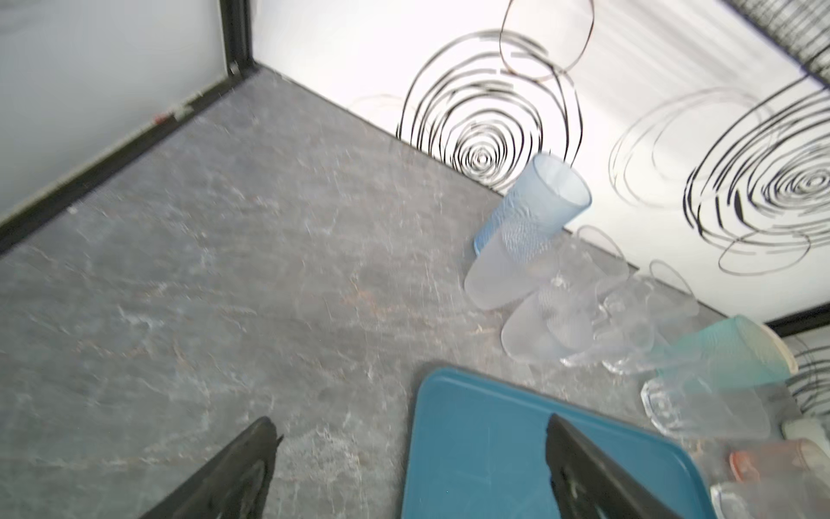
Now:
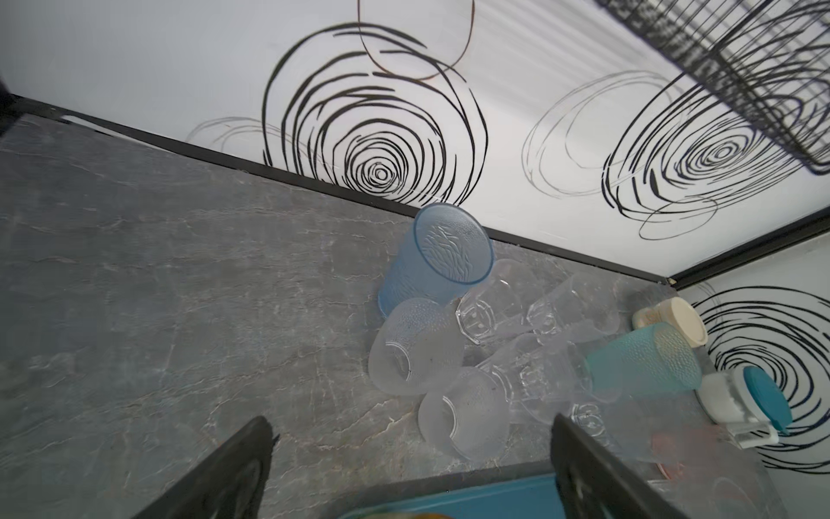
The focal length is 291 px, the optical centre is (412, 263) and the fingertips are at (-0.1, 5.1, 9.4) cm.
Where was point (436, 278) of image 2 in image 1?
[549, 197]
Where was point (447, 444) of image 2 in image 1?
[527, 360]
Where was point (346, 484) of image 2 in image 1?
[443, 355]
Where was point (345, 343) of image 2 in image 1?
[448, 262]
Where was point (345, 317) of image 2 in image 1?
[448, 245]
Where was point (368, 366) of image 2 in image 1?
[464, 284]
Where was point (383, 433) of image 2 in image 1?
[473, 333]
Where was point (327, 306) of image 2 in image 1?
[436, 234]
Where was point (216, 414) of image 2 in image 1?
[358, 271]
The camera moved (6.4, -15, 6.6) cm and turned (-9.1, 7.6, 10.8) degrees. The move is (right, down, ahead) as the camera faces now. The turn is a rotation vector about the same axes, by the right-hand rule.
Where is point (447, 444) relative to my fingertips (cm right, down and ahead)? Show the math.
In image 1: (527, 360)
Lens distortion: small
Without the rotation = (527, 360) rotated by (9.1, -7.6, -10.8) degrees = (492, 290)
Disparity in y = 290 - 444 = -154 px
Pixels from centre = 290 - 263 = 27 px
Depth = (focal length * move down - pixels from centre * move ahead) / disparity = (291 * (-15) - 27 * 6.6) / (-154) = (-4365 - 178.2) / (-154) = -4543.2 / (-154) = 29.5 cm
Right of the camera: about 3.5 cm
Down from the camera: about 17.2 cm
Offset = (right, down, depth) - fingertips = (3.5, 17.2, 29.5) - (-0.1, 5.1, 9.4) = (3.6, 12.1, 20.1) cm
Between the fingers? no
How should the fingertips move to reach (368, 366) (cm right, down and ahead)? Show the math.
In image 1: (464, 284)
Lens distortion: small
Without the rotation = (464, 284) rotated by (9.1, -7.6, -10.8) degrees = (424, 232)
Disparity in y = 232 - 366 = -134 px
Pixels from centre = 232 - 263 = -31 px
Depth = (focal length * move down - pixels from centre * move ahead) / disparity = (291 * (-15) - (-31) * 6.6) / (-134) = (-4365 - (-204.6)) / (-134) = -4160.4 / (-134) = 31.0 cm
Right of the camera: about -4.7 cm
Down from the camera: about 10.2 cm
Offset = (right, down, depth) - fingertips = (-4.7, 10.2, 31.0) - (-0.1, 5.1, 9.4) = (-4.6, 5.1, 21.6) cm
Between the fingers? no
